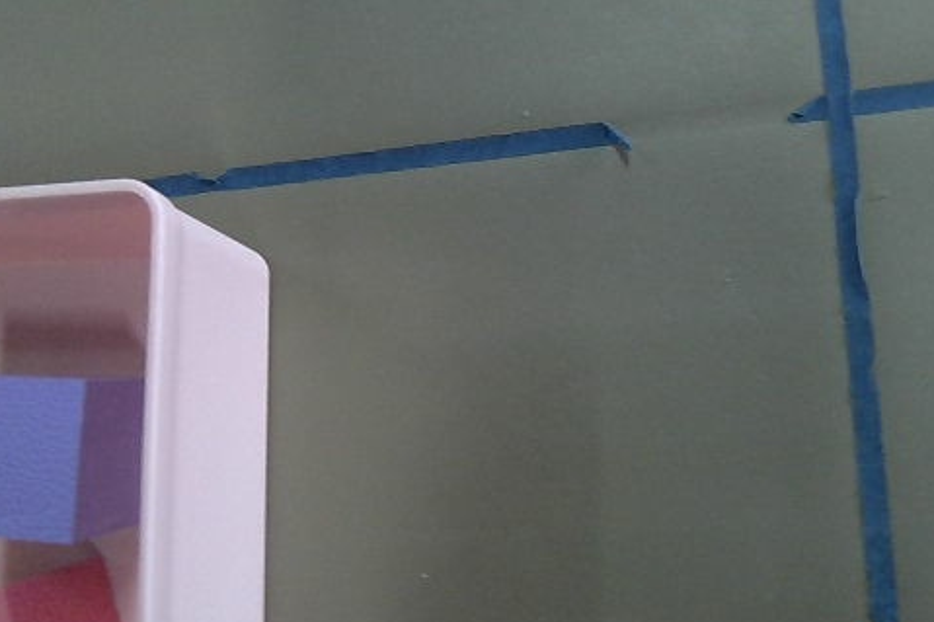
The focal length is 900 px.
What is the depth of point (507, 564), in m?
0.363
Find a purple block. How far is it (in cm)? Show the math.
Pixel: (39, 465)
Edges: (37, 540), (40, 376)
Size in the image = √((40 - 37)² + (540 - 376)²) = 164 px
Physical size ≈ 6.1 cm
Distance from the camera = focal length · physical size / size in the image = 900 · 6.1 / 164 = 33.5 cm
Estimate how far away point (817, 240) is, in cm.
34.8
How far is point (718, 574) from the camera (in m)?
0.346
